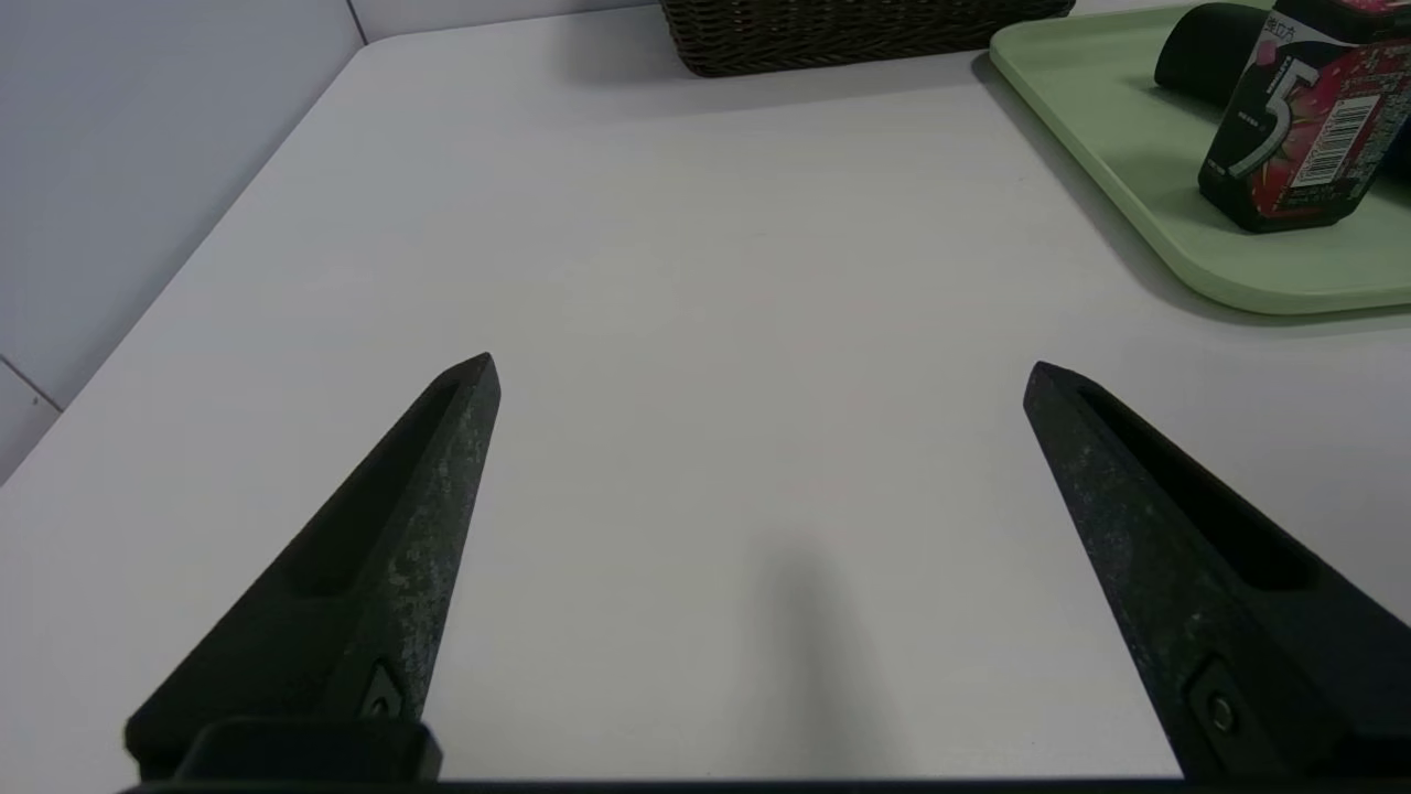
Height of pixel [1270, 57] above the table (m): 0.060
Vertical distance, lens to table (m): 0.172
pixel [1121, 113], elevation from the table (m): 0.000
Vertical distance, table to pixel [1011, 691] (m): 0.000
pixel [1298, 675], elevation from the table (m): 0.102
